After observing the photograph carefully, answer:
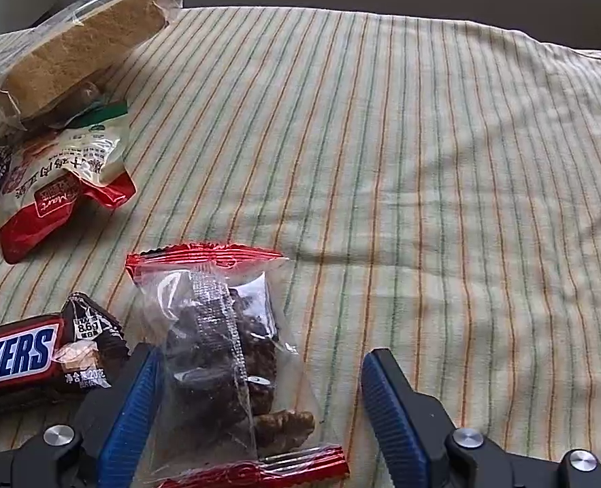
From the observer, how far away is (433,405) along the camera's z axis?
0.298ft

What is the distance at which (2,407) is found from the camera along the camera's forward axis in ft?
0.355

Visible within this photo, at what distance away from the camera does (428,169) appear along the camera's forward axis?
0.597ft

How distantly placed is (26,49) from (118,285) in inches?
5.43

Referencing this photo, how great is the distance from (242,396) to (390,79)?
0.628 feet

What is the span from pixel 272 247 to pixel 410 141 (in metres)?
0.089

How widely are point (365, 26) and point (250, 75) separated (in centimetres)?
9.9

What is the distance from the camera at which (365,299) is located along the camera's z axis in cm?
14.4

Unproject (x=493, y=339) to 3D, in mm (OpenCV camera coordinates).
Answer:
(68, 33, 133)

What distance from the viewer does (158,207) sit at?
16.9 cm

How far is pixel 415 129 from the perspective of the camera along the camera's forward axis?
19.7 centimetres

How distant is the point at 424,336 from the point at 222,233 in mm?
84

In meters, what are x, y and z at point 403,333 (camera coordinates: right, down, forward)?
(0.035, 0.030, 0.136)

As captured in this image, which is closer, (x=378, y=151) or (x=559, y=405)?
(x=559, y=405)

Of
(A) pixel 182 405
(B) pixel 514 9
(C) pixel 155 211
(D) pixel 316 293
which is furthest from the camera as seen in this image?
(B) pixel 514 9

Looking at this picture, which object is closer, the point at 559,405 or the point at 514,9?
the point at 559,405

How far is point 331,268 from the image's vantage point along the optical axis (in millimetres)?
153

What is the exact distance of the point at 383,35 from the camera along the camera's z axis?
0.830 feet

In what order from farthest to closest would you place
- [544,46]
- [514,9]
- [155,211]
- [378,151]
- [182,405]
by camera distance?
[514,9] > [544,46] > [378,151] > [155,211] > [182,405]

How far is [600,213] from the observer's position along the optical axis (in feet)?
0.550

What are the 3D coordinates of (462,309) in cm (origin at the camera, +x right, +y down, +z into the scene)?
(5.8, 2.3, 14.0)

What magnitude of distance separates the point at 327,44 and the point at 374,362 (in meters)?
0.207

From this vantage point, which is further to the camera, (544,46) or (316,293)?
(544,46)
